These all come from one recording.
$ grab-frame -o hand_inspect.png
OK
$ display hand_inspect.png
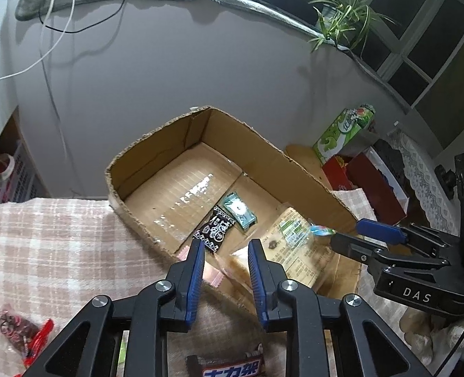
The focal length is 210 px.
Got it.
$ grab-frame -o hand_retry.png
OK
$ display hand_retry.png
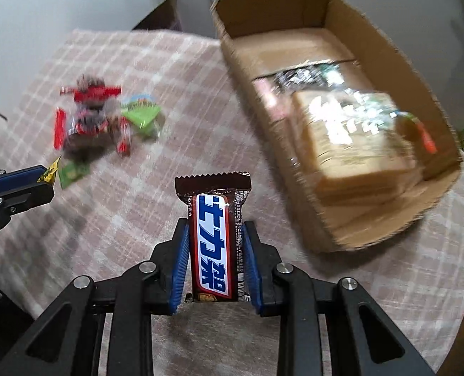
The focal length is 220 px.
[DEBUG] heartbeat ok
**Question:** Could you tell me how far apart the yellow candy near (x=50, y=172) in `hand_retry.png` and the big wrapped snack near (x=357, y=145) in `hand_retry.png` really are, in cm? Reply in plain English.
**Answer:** The distance of the yellow candy near (x=50, y=172) in `hand_retry.png` from the big wrapped snack near (x=357, y=145) in `hand_retry.png` is about 24.1 cm.

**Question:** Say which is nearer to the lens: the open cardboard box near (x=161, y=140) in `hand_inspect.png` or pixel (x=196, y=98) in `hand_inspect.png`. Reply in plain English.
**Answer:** Depth-wise, of the open cardboard box near (x=161, y=140) in `hand_inspect.png` and pixel (x=196, y=98) in `hand_inspect.png`, the nearer is the open cardboard box near (x=161, y=140) in `hand_inspect.png`.

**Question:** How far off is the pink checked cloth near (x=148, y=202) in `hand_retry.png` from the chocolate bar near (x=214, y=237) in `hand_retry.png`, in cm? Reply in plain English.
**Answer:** The chocolate bar near (x=214, y=237) in `hand_retry.png` and the pink checked cloth near (x=148, y=202) in `hand_retry.png` sit about 9.8 cm from each other.

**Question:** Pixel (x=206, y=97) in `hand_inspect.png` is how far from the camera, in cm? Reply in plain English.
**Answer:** From where the picture was taken, pixel (x=206, y=97) in `hand_inspect.png` is about 55.7 cm away.

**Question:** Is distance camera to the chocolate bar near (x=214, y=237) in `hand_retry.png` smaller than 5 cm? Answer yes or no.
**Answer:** no

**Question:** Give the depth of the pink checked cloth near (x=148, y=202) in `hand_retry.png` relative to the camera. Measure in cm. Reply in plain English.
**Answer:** The distance between the camera and the pink checked cloth near (x=148, y=202) in `hand_retry.png` comes out to 18.0 cm.

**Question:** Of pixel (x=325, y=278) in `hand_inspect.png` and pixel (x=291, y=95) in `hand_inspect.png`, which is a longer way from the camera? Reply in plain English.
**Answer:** Of pixel (x=325, y=278) in `hand_inspect.png` and pixel (x=291, y=95) in `hand_inspect.png`, the more remote from the camera is pixel (x=291, y=95) in `hand_inspect.png`.

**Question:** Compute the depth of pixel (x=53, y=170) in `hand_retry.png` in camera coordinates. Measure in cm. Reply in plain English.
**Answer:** Seen from the camera, pixel (x=53, y=170) in `hand_retry.png` lies at a depth of 13.5 cm.

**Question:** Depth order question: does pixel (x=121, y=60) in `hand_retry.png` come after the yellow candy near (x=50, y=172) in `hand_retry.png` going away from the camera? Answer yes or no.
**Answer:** yes

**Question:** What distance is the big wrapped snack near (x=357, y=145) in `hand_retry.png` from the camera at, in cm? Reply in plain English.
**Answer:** Seen from the camera, the big wrapped snack near (x=357, y=145) in `hand_retry.png` lies at a depth of 14.0 cm.

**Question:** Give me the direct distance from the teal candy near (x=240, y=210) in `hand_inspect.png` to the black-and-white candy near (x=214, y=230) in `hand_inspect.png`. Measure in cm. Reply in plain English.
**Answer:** The vector from the teal candy near (x=240, y=210) in `hand_inspect.png` to the black-and-white candy near (x=214, y=230) in `hand_inspect.png` has a length of 4.5 cm.

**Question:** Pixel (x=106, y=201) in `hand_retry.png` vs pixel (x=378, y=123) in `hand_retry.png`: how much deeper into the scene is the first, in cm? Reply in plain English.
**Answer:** The distance from the camera to pixel (x=106, y=201) in `hand_retry.png` minus the distance to pixel (x=378, y=123) in `hand_retry.png` comes out to 3.8 cm.

